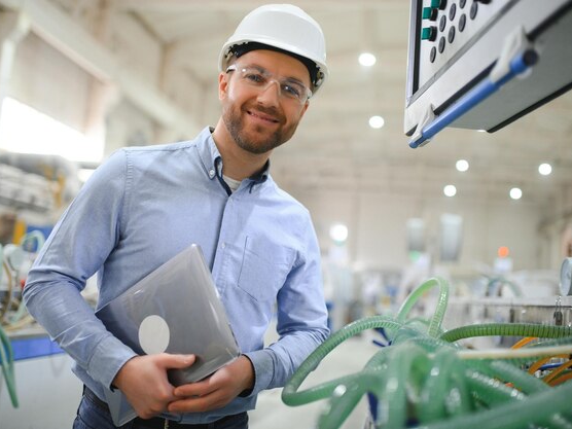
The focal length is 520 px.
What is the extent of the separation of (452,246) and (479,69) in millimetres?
6556

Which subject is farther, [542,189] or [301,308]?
[542,189]

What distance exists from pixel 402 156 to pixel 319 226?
2846mm

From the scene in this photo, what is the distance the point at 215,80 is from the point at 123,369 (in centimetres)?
834

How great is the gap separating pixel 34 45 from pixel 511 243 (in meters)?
11.3

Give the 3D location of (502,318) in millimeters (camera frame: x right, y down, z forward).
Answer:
(886, 425, 2130)

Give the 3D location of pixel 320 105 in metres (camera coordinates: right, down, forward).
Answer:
(0.58, -1.82, 8.70)

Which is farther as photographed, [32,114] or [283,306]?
[32,114]

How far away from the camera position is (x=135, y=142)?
7445 millimetres

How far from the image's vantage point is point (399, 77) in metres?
8.48

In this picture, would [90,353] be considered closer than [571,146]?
Yes

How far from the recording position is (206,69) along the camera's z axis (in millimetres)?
8198

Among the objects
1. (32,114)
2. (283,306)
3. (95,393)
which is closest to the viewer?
(95,393)

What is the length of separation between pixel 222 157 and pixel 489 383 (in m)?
0.74

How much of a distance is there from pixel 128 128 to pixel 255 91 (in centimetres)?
671

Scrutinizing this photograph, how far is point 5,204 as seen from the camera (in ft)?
14.7

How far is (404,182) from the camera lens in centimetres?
1302

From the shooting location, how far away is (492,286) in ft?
10.5

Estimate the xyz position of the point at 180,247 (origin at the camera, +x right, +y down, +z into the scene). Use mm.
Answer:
(-210, 66, 1033)

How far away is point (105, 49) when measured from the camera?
238 inches

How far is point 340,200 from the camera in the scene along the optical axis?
13.5 m

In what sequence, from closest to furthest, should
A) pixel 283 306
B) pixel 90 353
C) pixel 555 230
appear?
1. pixel 90 353
2. pixel 283 306
3. pixel 555 230

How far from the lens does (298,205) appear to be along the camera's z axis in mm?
1273
